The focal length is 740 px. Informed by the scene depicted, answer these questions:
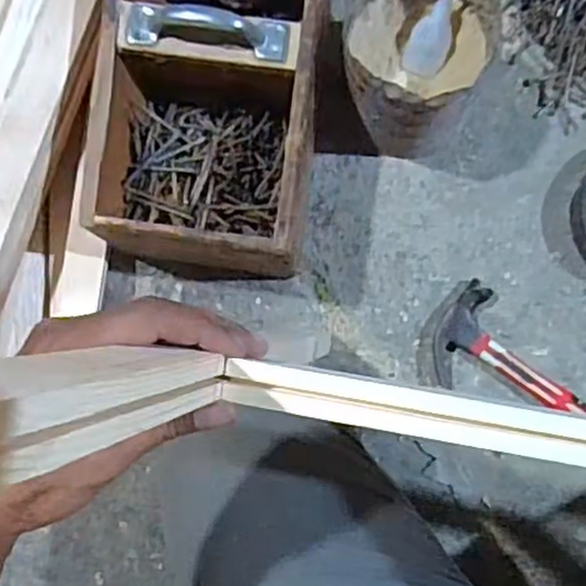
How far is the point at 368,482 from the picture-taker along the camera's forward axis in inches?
21.91

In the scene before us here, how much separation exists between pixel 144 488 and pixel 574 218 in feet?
1.66

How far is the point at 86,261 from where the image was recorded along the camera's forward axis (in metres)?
0.72

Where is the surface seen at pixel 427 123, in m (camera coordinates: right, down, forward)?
(0.116, -0.138, 0.643)

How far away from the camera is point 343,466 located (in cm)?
56.3

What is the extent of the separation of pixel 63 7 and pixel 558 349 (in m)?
0.55

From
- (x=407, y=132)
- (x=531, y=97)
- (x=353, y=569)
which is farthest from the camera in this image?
(x=531, y=97)

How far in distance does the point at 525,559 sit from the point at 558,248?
0.31m

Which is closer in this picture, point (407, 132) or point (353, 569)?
point (353, 569)

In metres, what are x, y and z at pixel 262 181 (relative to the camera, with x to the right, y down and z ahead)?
(-0.025, -0.097, 0.706)

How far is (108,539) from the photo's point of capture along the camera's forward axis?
729mm

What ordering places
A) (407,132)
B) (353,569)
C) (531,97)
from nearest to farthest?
(353,569)
(407,132)
(531,97)

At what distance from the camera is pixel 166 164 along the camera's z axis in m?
0.69

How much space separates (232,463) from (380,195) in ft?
1.05

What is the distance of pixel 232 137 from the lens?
2.310 ft

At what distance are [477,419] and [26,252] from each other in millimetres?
533

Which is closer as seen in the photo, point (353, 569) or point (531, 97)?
point (353, 569)

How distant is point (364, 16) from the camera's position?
2.269 ft

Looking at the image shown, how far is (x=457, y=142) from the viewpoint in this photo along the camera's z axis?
75.4 cm

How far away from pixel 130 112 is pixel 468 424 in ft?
1.59

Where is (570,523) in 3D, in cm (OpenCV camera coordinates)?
(27.8, 23.1, 69.3)

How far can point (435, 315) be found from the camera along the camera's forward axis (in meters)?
0.72

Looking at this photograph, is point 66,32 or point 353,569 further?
point 66,32
